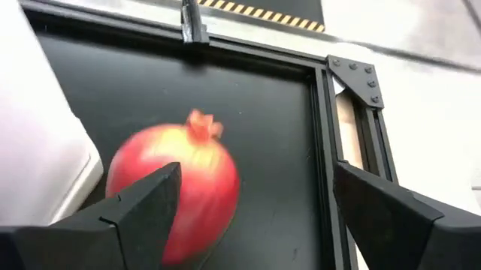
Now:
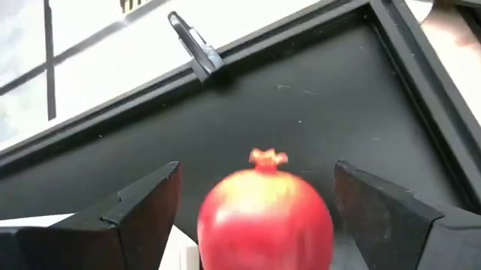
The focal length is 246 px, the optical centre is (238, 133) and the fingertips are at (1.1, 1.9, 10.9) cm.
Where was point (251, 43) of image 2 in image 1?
[235, 44]
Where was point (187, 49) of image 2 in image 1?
[184, 15]
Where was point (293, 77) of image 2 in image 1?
[248, 88]
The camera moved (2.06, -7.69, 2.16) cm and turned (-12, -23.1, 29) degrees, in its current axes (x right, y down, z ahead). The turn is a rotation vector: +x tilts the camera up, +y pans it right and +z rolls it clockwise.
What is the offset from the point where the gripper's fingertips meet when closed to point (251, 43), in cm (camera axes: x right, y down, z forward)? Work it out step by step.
In image 1: (235, 44)
Lens distortion: small
With the camera's turn undone = (235, 44) rotated by (12, 23.1, -29) degrees = (274, -35)
Shift in y = -35 - 43 = -78 px
Pixels from centre = -35 - 133 = -168 px
Depth = (focal length × move down - pixels from centre × move ahead) / shift = (246 × (-7.69) - (-168) × 2.16) / (-78) = (-1891.74 - (-362.88)) / (-78) = -1528.86 / (-78) = 19.6 cm
Right of the camera = (x - centre x) × depth / focal length = (251 - 238) × 19.6 / 246 = 1.0 cm
Down from the camera = (y - centre y) × depth / focal length = (43 - 133) × 19.6 / 246 = -7.2 cm
Offset = (right, down, depth) - fingertips = (1.0, -7.2, 19.6) - (1.1, 1.9, 10.9) = (-0.1, -9.1, 8.7) cm
Between the fingers? no
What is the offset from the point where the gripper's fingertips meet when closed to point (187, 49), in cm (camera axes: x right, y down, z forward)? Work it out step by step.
In image 1: (184, 15)
Lens distortion: small
With the camera's turn undone = (184, 15) rotated by (12, 23.1, -29) degrees = (213, -25)
Shift in y = -25 - 49 = -74 px
Pixels from centre = -25 - 133 = -158 px
Depth = (focal length × move down - pixels from centre × move ahead) / shift = (246 × (-7.69) - (-158) × 2.16) / (-74) = (-1891.74 - (-341.28)) / (-74) = -1550.46 / (-74) = 21.0 cm
Right of the camera = (x - centre x) × depth / focal length = (187 - 238) × 21.0 / 246 = -4.4 cm
Down from the camera = (y - centre y) × depth / focal length = (49 - 133) × 21.0 / 246 = -7.2 cm
Offset = (right, down, depth) - fingertips = (-4.4, -7.2, 21.0) - (1.1, 1.9, 10.9) = (-5.5, -9.1, 10.1) cm
Between the fingers? no
